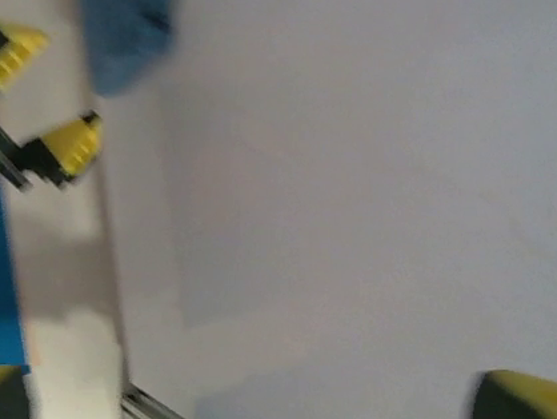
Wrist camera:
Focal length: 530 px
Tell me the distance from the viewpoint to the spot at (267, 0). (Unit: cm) 40.9 cm
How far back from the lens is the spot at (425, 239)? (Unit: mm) 319 mm
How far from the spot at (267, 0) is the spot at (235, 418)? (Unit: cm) 39.2 cm
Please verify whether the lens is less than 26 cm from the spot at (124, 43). nope
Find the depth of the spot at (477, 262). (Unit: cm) 29.5 cm
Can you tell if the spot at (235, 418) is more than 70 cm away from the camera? nope
